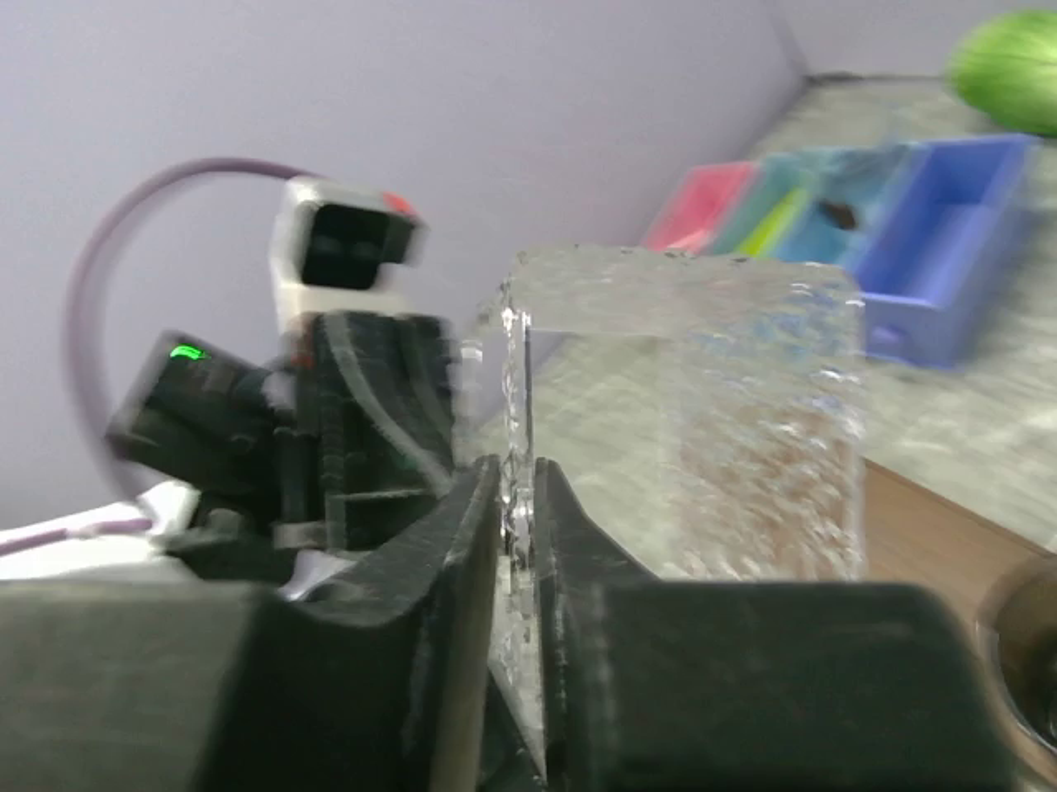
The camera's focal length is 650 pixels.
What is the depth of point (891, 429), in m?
0.472
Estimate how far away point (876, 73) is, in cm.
74.3
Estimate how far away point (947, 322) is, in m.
0.449
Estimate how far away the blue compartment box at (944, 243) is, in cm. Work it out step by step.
Physical size ≈ 18.5 cm
Edge pixels: (886, 359), (1000, 136)
Size in pixels = √((1000 - 886)² + (359 - 136)²) = 250 px
Distance from the camera = focal length · physical size / size in pixels = 650 · 18.5 / 250 = 48.1 cm
